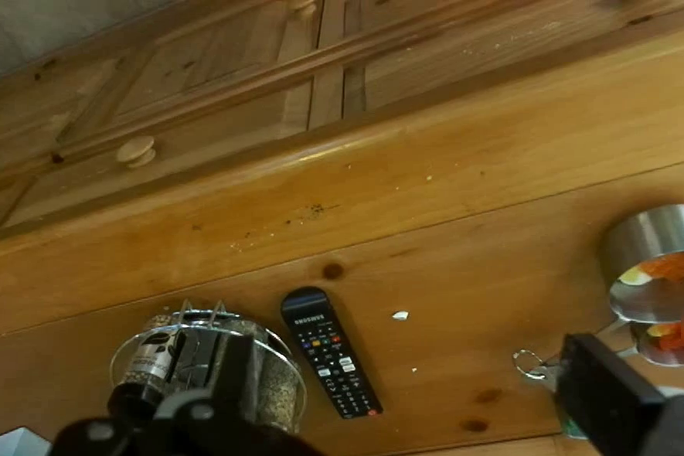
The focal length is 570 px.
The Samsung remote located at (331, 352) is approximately 4cm in width.
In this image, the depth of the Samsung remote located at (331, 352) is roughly 49cm.
